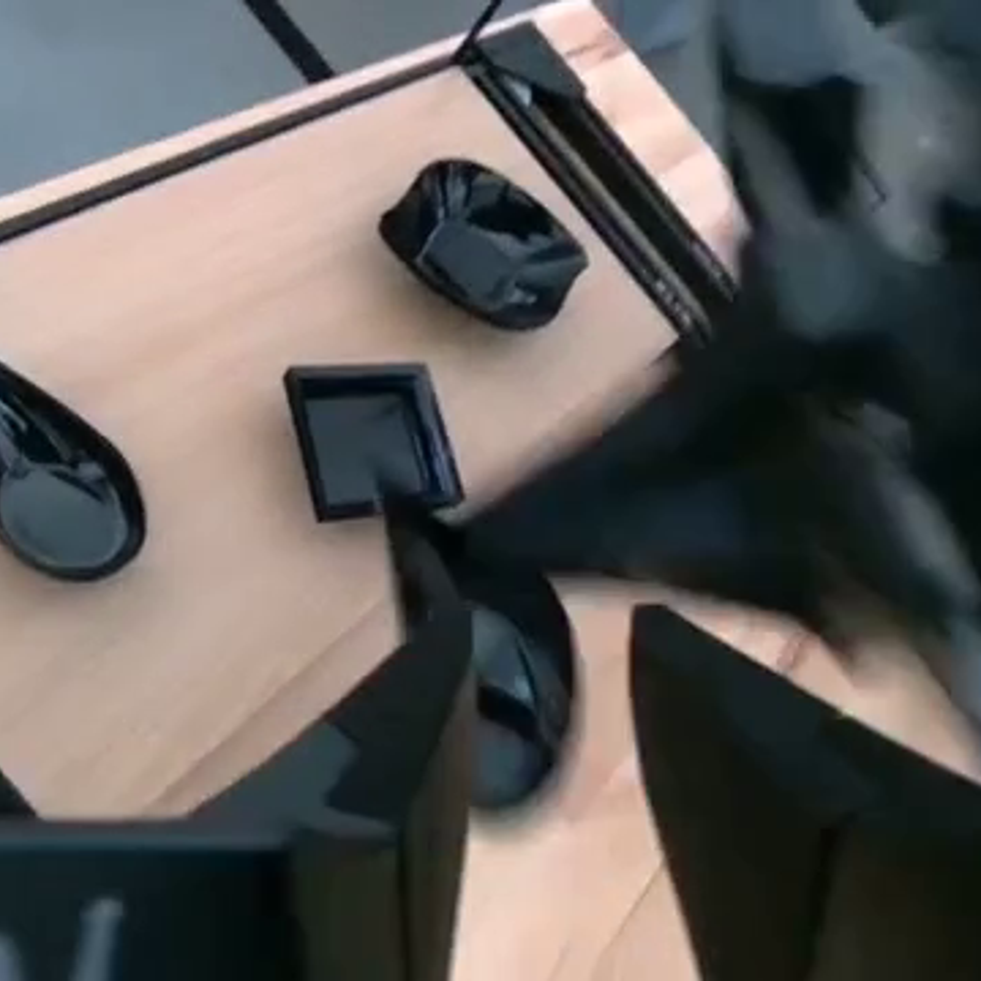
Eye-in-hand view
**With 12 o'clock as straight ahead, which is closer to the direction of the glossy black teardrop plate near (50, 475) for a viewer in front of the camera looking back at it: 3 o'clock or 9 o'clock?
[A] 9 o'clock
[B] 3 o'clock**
[B] 3 o'clock

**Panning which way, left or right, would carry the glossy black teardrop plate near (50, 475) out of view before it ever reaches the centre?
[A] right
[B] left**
[A] right

